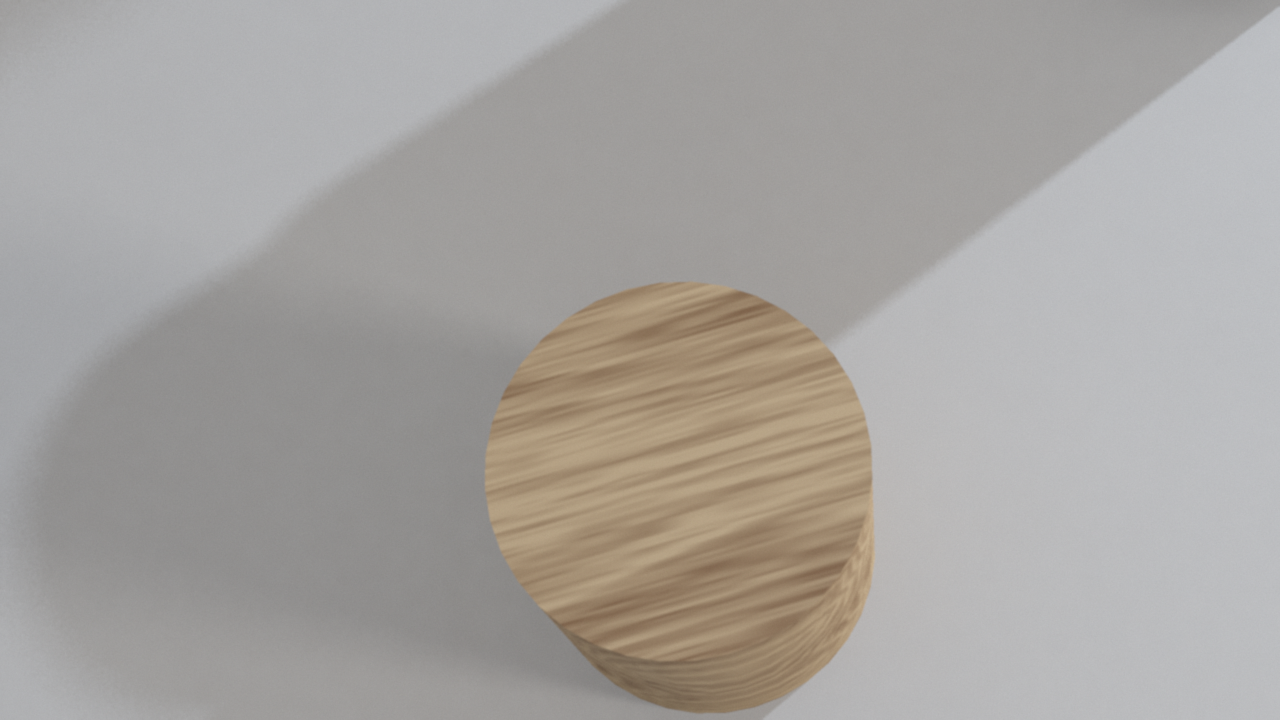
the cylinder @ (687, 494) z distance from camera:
289 millimeters
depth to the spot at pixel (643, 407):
292 millimeters
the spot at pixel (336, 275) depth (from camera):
361 millimeters
